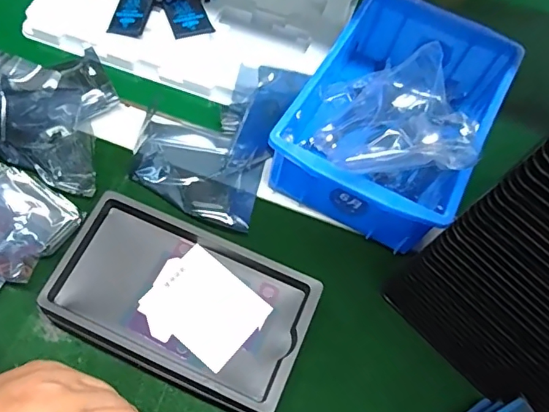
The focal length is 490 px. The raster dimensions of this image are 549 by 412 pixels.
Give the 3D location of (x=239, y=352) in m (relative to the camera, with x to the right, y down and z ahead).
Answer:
(-0.022, 0.091, 0.298)

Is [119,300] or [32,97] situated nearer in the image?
[119,300]

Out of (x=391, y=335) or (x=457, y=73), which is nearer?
(x=391, y=335)

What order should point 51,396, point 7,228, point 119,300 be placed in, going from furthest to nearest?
point 7,228
point 119,300
point 51,396

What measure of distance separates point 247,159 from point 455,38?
0.203 metres

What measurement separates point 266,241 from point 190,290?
3.43 inches

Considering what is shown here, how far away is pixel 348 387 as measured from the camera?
0.333 meters

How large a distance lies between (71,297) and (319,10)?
14.64 inches

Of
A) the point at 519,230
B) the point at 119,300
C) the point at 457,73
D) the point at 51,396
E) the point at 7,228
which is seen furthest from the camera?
the point at 457,73

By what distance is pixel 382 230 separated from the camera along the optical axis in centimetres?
37.2

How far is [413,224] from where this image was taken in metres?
0.352

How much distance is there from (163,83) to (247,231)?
6.71 inches

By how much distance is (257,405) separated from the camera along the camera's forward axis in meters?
0.273

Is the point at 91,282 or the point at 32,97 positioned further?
the point at 32,97

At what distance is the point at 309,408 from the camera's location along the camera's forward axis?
32.5 cm

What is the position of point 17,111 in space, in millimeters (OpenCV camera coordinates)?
(-209, -77, 382)

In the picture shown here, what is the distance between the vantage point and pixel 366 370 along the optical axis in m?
0.340

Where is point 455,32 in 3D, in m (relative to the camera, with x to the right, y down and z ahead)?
(0.148, -0.142, 0.451)

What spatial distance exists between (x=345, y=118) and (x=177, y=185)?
6.40 inches

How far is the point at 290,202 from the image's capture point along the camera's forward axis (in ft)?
1.312

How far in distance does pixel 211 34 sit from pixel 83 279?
0.913 feet

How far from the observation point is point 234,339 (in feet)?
0.990

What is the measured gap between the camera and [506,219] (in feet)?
0.865
